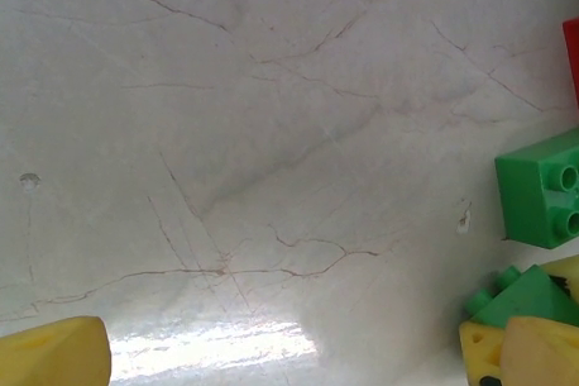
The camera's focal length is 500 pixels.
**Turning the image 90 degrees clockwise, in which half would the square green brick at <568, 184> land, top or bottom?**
bottom

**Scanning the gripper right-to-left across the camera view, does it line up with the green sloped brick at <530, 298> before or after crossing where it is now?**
before

